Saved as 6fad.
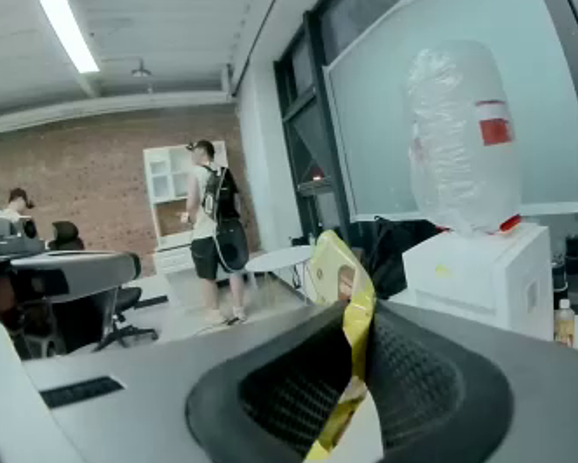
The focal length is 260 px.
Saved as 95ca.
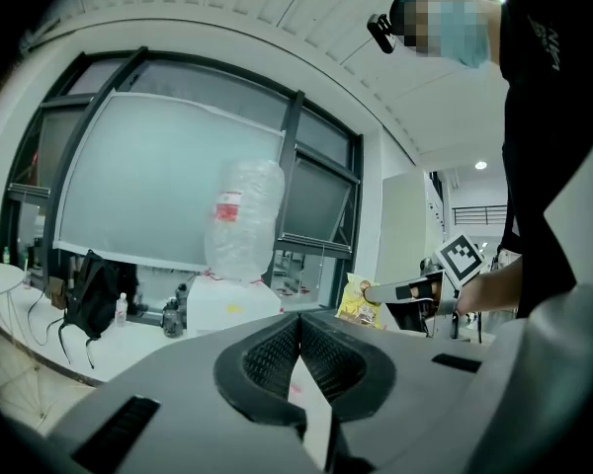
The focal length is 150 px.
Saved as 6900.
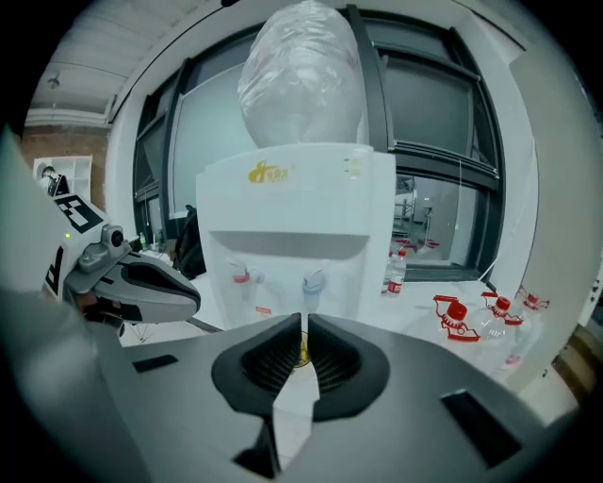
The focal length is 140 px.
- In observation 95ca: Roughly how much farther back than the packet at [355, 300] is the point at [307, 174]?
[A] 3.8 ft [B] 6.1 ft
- A
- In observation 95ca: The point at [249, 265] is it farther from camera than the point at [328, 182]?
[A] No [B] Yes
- A
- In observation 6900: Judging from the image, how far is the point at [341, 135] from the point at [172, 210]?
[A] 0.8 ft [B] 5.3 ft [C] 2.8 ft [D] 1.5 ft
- B
